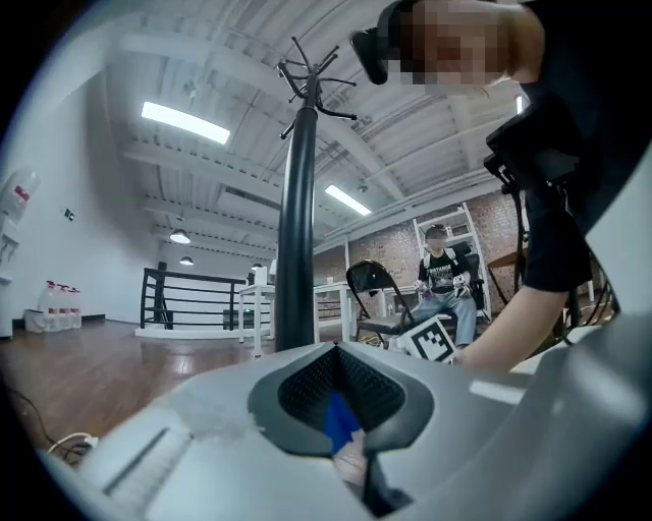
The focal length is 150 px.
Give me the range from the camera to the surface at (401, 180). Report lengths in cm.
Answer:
About 293.2 centimetres from the camera.
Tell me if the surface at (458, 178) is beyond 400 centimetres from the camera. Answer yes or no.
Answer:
no
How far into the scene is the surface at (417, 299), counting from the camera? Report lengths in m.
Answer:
About 2.958 metres.
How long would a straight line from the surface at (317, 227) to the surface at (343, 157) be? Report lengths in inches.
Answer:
roughly 94.5 inches
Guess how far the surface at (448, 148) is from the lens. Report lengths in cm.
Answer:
Roughly 196.9 centimetres from the viewpoint.
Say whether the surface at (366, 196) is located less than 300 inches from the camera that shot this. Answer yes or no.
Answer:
yes
